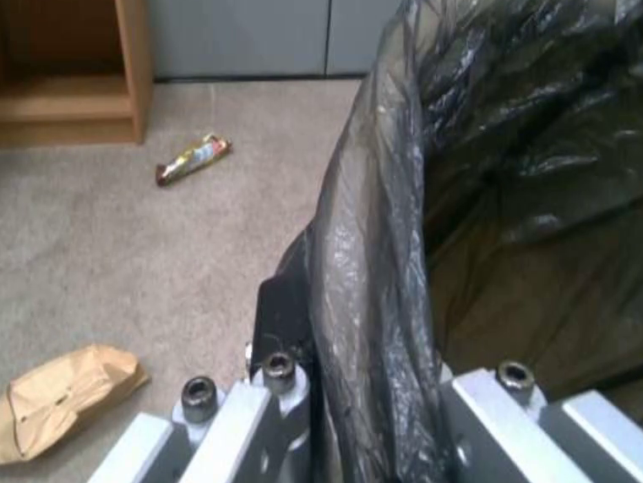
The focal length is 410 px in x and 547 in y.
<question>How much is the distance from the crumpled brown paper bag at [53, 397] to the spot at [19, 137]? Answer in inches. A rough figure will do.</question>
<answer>27</answer>
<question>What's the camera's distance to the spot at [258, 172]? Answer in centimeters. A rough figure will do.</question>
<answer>101</answer>
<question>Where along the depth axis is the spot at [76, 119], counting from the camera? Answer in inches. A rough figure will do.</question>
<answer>39</answer>
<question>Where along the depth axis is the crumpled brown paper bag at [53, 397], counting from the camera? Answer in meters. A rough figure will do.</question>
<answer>0.51</answer>
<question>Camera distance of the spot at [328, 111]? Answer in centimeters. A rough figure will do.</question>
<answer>124</answer>
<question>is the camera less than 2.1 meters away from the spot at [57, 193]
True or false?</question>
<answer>true</answer>
